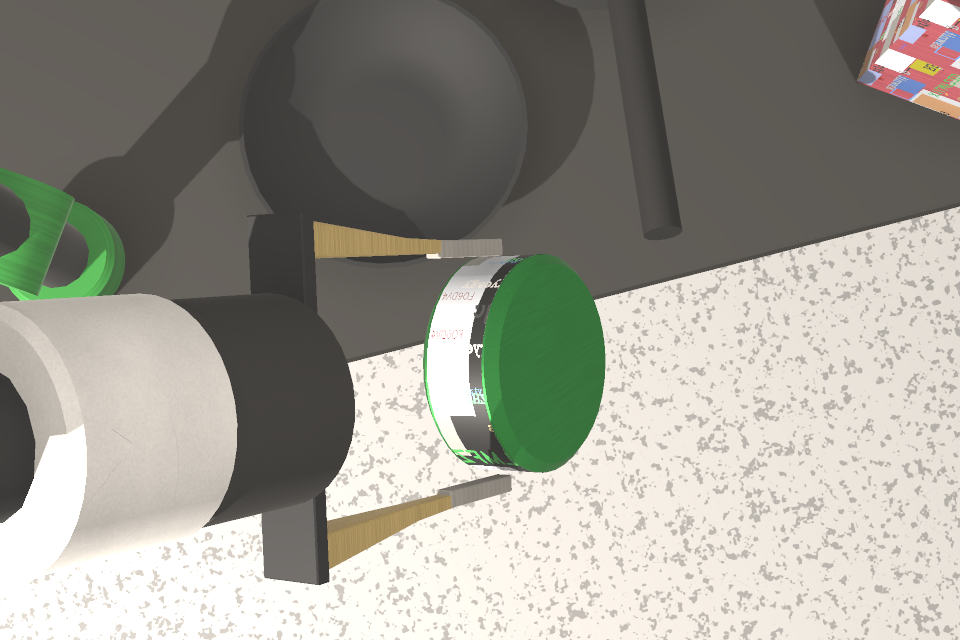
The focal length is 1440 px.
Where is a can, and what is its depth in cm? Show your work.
Pixel: (514, 363)
Opposite edges: (514, 255), (514, 470)
Size in pixels = 470 − 255 = 215 px
True size ≈ 8.2 cm
Distance from the camera = focal length × true size ÷ size in pixels = 1440 × 8.2 ÷ 215 = 54.9 cm
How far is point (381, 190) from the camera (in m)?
0.918
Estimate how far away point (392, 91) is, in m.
0.925
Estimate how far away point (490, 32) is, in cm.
89.5
